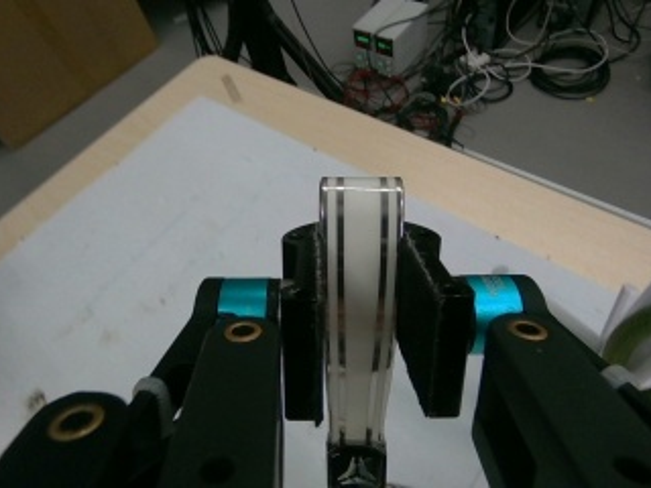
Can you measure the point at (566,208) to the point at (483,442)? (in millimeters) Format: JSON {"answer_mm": 365}
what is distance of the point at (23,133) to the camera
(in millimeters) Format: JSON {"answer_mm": 1634}
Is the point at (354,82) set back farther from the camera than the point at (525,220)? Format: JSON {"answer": true}
